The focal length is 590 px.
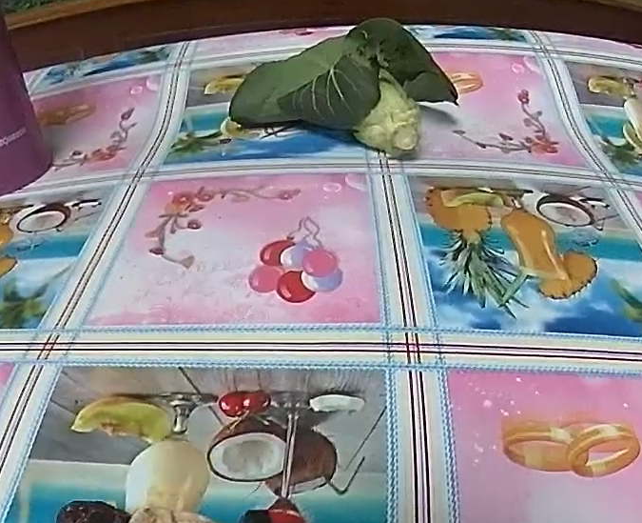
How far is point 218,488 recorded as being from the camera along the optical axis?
170 mm

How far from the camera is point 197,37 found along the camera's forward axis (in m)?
1.139

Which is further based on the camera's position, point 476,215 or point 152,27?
point 152,27

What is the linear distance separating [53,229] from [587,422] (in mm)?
279

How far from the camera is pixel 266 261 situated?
10.41 inches

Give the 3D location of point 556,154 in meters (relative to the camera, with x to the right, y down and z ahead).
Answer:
(0.157, -0.074, 0.360)

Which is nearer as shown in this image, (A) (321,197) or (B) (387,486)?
(B) (387,486)

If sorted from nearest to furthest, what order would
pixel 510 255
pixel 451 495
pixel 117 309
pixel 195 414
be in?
pixel 451 495
pixel 195 414
pixel 117 309
pixel 510 255

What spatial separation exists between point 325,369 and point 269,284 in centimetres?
5.6

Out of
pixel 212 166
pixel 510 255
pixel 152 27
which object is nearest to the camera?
pixel 510 255

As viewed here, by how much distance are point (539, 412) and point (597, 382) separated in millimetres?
32

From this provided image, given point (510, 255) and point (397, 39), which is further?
point (397, 39)

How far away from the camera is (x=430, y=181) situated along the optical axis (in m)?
0.324

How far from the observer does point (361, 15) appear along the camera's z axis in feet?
3.637

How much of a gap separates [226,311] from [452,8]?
3.440 feet

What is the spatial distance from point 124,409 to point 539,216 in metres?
0.227

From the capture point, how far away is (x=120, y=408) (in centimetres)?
19.6

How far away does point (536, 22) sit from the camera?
1080 millimetres

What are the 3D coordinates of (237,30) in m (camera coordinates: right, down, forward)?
(-0.145, -0.478, 1.131)

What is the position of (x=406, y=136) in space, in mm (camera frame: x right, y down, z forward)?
(51, -72, 331)

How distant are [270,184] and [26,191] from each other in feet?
0.527

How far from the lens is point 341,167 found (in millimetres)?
339

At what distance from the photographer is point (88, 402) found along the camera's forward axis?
0.198 m
